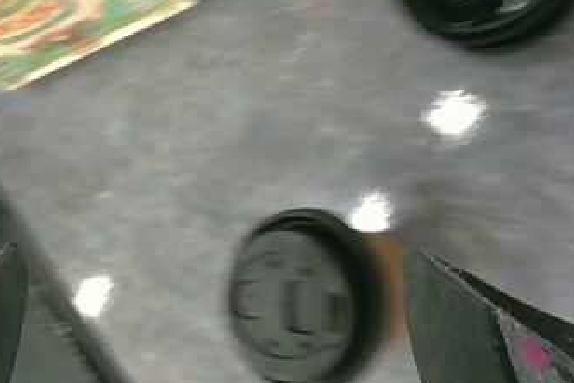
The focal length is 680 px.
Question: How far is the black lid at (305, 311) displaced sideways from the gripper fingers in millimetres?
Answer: right by 41 millimeters

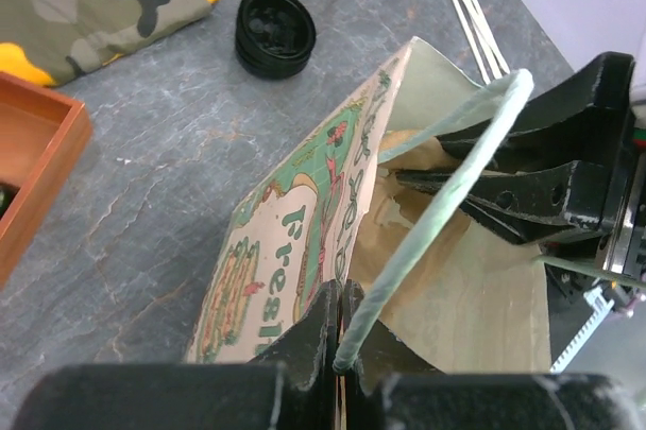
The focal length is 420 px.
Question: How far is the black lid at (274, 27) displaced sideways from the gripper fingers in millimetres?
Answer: left by 79 millimeters

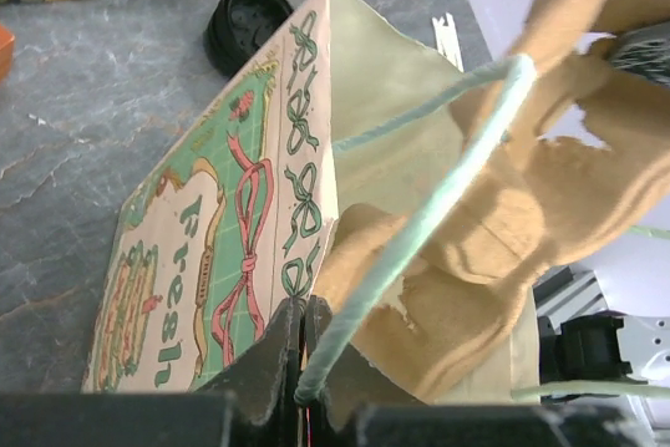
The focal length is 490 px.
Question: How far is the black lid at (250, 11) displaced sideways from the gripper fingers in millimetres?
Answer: left by 55 millimeters

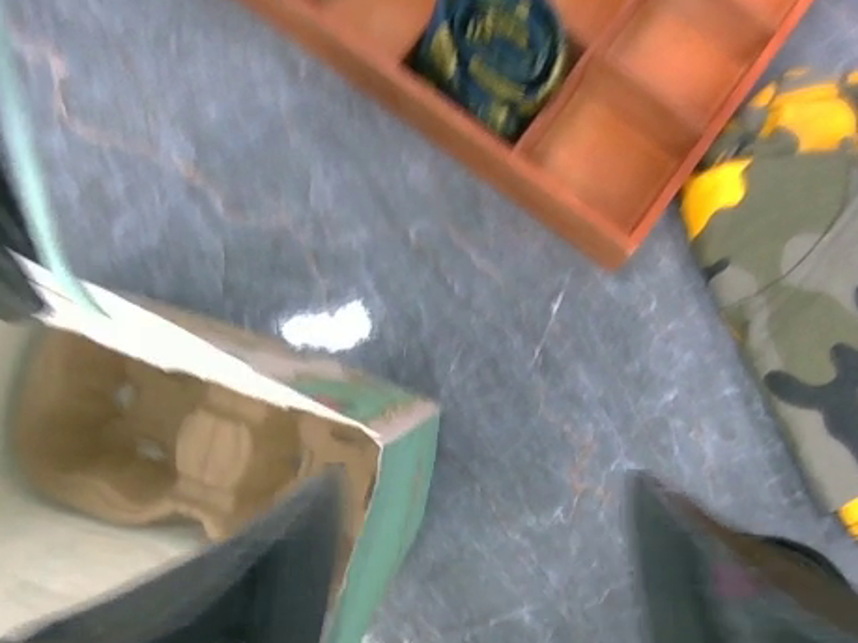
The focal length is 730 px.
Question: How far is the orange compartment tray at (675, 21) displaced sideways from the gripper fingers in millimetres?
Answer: right by 124 millimeters

